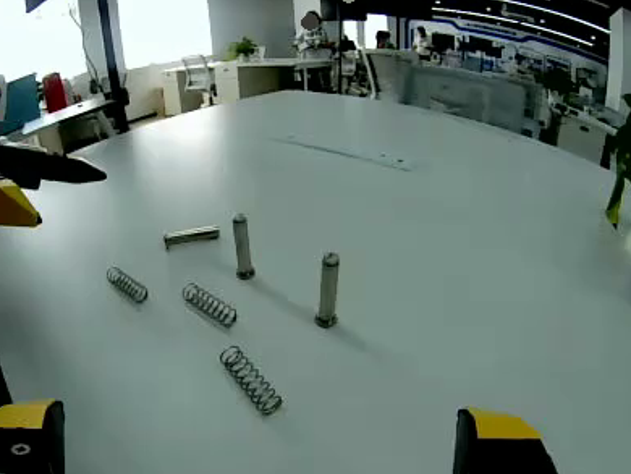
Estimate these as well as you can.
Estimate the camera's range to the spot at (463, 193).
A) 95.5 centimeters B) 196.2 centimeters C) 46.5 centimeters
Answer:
C) 46.5 centimeters
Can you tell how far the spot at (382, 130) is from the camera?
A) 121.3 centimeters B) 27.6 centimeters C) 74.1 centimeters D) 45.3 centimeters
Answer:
C) 74.1 centimeters
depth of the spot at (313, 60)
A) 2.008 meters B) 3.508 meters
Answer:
B) 3.508 meters
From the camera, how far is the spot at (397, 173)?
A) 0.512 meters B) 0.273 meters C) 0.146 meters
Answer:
A) 0.512 meters
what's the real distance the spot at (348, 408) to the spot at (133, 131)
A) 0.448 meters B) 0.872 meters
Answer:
B) 0.872 meters
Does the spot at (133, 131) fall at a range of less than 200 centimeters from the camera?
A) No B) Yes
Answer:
B) Yes
